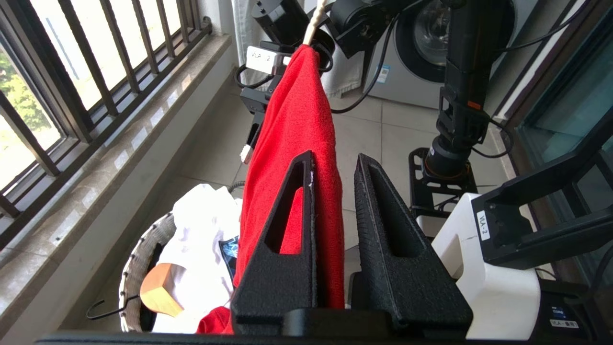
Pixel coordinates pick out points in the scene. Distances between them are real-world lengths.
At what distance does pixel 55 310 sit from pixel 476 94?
109.6cm

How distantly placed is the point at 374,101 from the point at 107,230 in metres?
1.39

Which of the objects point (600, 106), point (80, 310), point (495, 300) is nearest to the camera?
point (495, 300)

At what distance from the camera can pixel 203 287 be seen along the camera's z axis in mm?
644

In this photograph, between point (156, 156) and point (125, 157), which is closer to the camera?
point (125, 157)

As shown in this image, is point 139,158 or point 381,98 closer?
point 139,158

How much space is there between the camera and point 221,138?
1.44 metres

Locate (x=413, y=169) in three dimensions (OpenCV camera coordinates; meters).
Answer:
(0.266, -0.016, 0.769)

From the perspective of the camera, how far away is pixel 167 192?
1215 millimetres

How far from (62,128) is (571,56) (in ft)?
6.23

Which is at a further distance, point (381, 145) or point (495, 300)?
point (381, 145)

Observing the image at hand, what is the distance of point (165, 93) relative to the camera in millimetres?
1176

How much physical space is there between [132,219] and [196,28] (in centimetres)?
89.4

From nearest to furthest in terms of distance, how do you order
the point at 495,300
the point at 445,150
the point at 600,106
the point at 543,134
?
1. the point at 495,300
2. the point at 445,150
3. the point at 600,106
4. the point at 543,134

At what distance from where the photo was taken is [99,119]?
37.60 inches

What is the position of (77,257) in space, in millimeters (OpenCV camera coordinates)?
(-607, 217, 824)

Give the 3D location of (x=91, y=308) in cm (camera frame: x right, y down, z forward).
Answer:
(-63.6, 39.5, 92.0)

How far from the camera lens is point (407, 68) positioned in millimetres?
1543

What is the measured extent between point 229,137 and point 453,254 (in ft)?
3.83

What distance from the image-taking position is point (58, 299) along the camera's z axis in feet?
2.59

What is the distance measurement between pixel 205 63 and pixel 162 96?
30.1cm

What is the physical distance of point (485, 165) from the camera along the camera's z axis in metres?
1.49

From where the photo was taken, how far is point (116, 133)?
100.1cm
